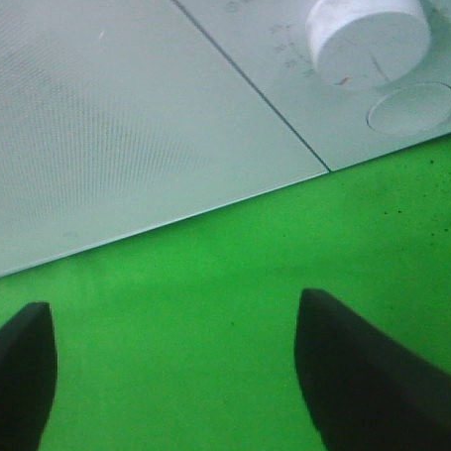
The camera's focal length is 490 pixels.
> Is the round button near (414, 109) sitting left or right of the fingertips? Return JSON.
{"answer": "right"}
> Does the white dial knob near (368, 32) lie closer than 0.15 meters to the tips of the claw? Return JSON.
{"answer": true}
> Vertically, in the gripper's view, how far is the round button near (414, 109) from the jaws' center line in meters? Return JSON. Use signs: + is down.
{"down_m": -0.036}
